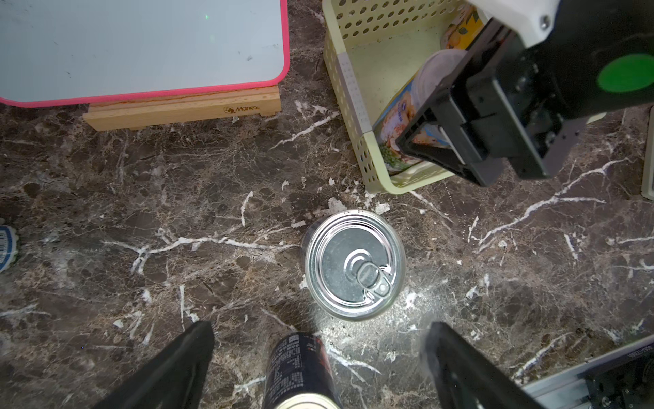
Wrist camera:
The approach-axis offset between the TCP and the pink-rimmed whiteboard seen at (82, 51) is 6 inches.
With the gripper as reference, the dark can seen at (298, 377) sits to the left.
Measured along the approach axis, the fingertips are short of the dark can seen at (298, 377) by 2 inches.
Per the wrist feed, pointing the jaws at the pink-rimmed whiteboard needs a move up.
The pink-rimmed whiteboard is positioned to the gripper's left.
To point straight at the dark can seen at (298, 377), the robot's hand shifts in its camera picture down.
